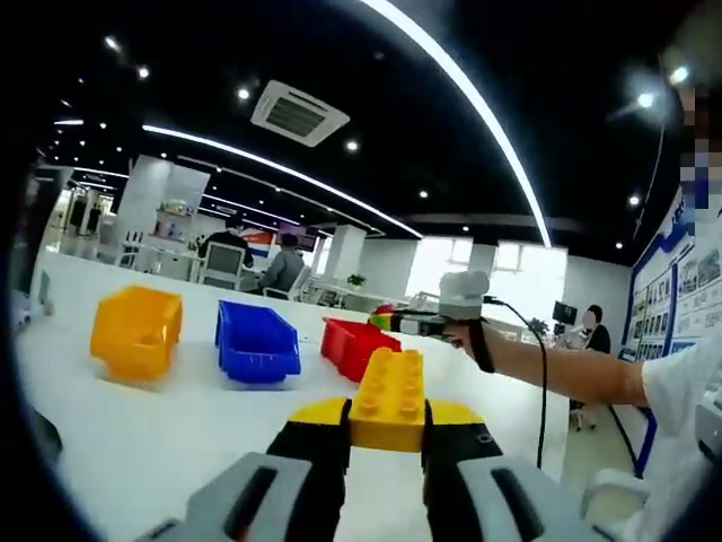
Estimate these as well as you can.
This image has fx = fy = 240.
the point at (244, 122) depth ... 7.3 ft
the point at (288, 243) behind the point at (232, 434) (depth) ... 8.1 ft
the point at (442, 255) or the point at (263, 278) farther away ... the point at (442, 255)
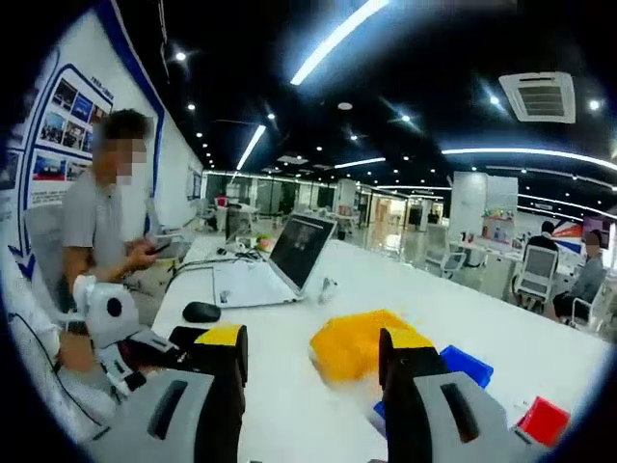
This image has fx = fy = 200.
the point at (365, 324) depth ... 1.3 ft
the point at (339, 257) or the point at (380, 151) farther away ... the point at (380, 151)
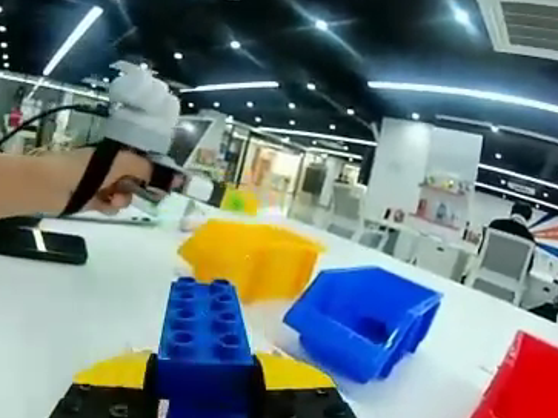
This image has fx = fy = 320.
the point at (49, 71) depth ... 13.9 ft
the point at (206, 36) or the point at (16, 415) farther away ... the point at (206, 36)
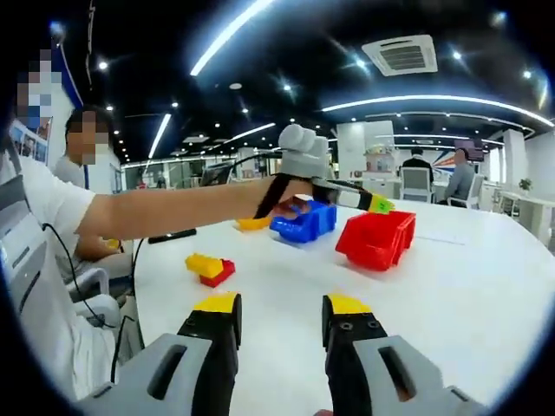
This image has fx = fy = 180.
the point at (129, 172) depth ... 14.7 ft
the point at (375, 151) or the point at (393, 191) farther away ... the point at (375, 151)
